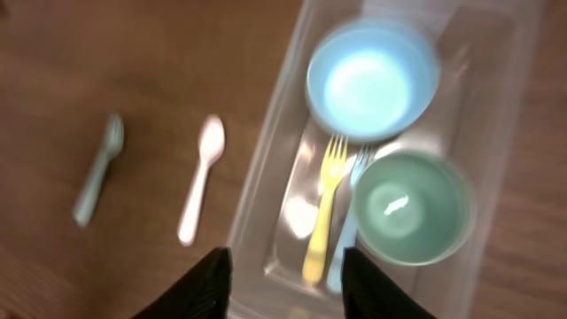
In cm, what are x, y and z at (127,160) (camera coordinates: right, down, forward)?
(-22.1, 0.4, 41.2)

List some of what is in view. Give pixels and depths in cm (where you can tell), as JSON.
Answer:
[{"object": "blue bowl", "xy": [372, 80], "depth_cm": 32.5}, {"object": "green bowl", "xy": [409, 206]}, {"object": "yellow fork", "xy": [323, 206], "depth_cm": 33.3}]

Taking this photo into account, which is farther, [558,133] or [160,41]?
[160,41]

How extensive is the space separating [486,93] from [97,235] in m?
0.528

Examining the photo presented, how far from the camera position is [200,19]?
42.6cm

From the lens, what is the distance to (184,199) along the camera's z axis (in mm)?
379

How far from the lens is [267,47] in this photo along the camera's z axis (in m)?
0.391

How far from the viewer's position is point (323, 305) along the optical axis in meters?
0.317

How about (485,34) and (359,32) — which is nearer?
(359,32)

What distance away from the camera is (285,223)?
343mm

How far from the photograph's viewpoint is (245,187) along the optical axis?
36.3cm

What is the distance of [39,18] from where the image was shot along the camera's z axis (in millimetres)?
508

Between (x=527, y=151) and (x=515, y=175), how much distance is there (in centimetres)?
2.9

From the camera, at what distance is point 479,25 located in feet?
1.086

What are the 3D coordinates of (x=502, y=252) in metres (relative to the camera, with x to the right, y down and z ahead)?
(0.224, 0.095, 0.287)

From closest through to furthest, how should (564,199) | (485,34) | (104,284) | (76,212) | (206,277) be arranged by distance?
(206,277)
(564,199)
(485,34)
(104,284)
(76,212)

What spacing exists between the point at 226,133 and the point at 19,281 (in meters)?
0.379

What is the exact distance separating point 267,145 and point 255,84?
0.086 metres
